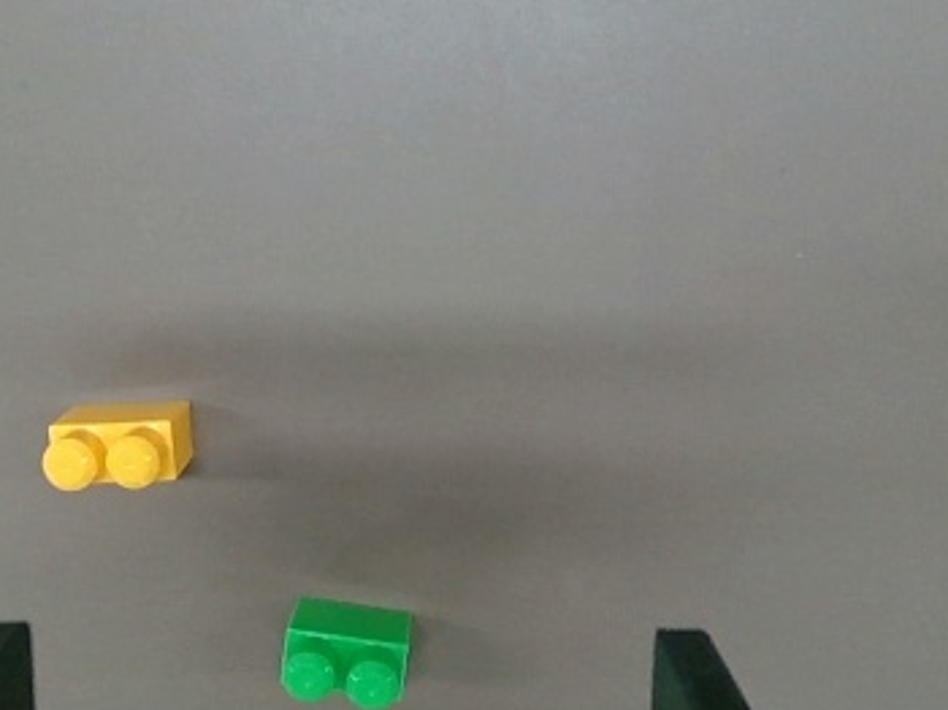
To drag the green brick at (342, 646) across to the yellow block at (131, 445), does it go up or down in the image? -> Up.
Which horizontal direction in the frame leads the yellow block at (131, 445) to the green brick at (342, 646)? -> Right.
